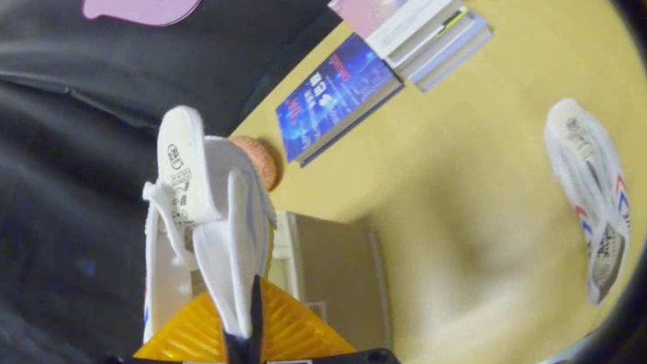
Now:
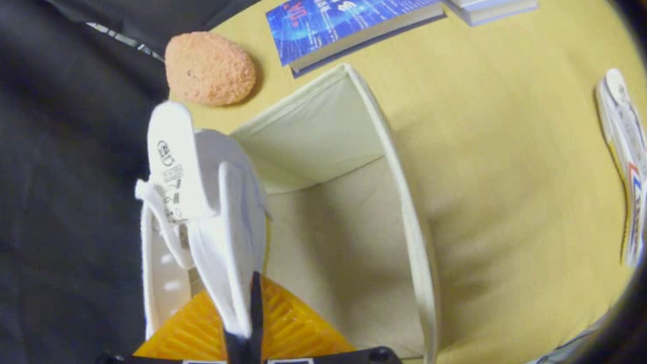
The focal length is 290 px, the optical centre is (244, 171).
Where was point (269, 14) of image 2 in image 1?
[278, 110]
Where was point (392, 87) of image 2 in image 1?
[362, 171]
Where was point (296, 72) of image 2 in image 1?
[301, 164]
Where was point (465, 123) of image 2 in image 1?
[415, 194]
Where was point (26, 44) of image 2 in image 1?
[101, 152]
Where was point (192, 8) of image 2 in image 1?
[226, 102]
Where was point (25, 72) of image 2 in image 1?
[108, 175]
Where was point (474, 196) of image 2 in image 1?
[420, 253]
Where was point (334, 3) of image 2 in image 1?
[318, 97]
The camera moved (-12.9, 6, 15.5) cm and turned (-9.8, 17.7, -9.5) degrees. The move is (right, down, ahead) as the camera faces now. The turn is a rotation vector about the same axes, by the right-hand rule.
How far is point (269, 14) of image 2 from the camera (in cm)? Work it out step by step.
Same point in image 1: (278, 110)
Lens distortion: too large to triangulate
Depth by eye ~ 44.1 cm
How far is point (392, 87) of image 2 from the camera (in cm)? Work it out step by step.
Same point in image 1: (362, 171)
Lens distortion: too large to triangulate
Depth by eye ~ 30.8 cm
